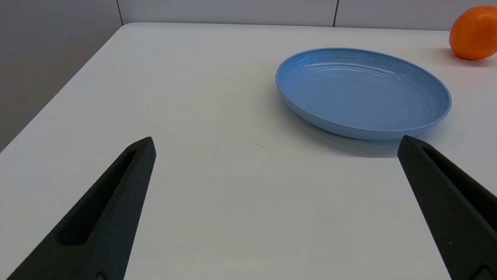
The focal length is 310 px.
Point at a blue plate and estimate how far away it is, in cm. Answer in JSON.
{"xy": [357, 91], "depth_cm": 40.0}
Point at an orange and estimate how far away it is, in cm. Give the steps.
Position in the image: (482, 26)
Edge pixels: (480, 6), (480, 59)
Size in pixels = 59 − 6 = 53 px
Actual size ≈ 7.5 cm
Distance from the camera = focal length × actual size / size in pixels = 310 × 7.5 / 53 = 43.9 cm
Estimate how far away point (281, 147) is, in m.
0.321
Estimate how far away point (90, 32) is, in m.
0.606
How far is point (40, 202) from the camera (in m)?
0.259
